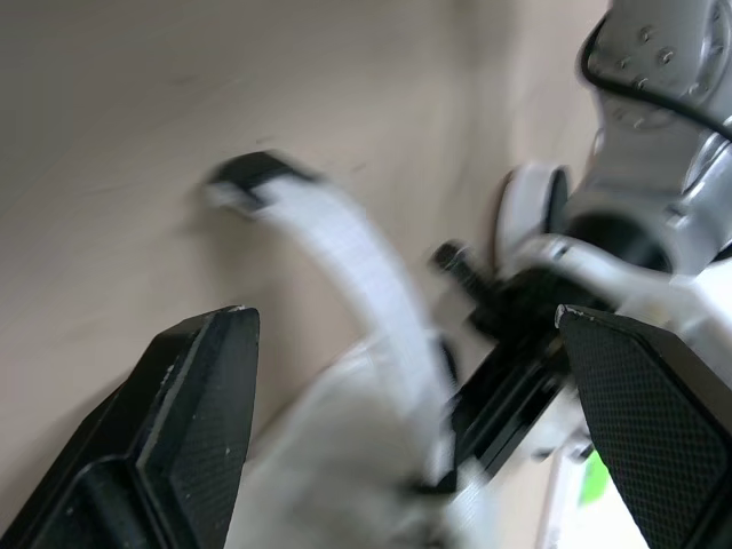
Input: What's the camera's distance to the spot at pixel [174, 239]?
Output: It's roughly 10.1 centimetres from the lens.
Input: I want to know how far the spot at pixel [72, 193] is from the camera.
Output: Roughly 8.2 centimetres from the viewpoint.
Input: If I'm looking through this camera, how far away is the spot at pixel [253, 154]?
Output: The depth is 11.2 centimetres.
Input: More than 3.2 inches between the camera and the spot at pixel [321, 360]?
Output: Yes
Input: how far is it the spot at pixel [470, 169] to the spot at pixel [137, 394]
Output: Roughly 20.1 centimetres.
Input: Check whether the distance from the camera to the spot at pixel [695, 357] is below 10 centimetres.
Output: Yes
